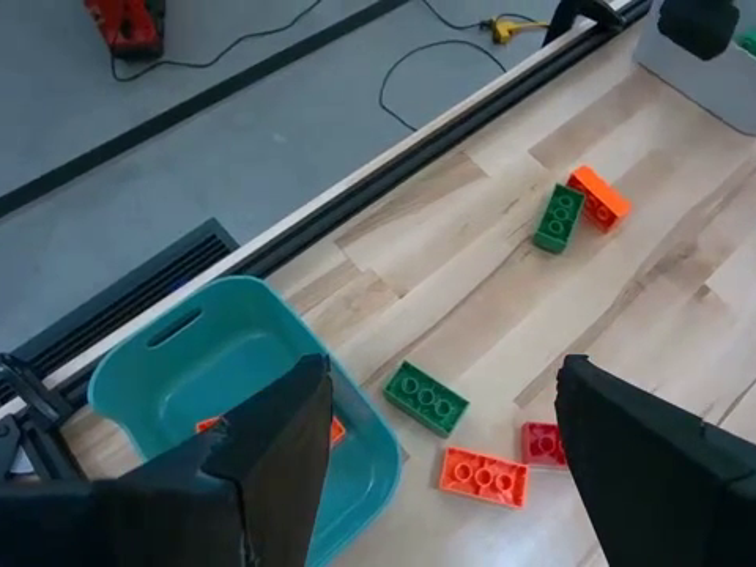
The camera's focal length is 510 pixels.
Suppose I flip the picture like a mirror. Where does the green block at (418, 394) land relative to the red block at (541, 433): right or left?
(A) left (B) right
B
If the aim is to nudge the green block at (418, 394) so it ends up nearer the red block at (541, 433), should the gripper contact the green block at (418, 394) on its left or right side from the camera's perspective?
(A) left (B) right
A
